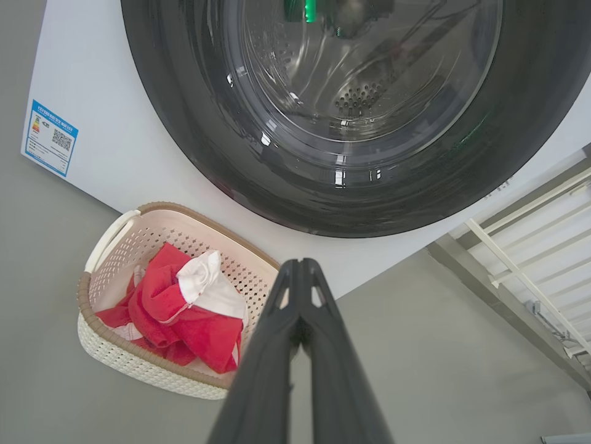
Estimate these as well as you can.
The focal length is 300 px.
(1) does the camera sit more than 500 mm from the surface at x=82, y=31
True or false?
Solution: false
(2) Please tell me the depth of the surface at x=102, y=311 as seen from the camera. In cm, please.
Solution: 41.9
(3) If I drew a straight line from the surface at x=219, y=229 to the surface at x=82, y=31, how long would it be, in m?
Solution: 0.300
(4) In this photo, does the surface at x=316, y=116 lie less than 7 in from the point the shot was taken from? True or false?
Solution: false
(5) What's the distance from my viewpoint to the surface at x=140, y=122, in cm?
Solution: 41.0
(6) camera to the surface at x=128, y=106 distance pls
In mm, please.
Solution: 398
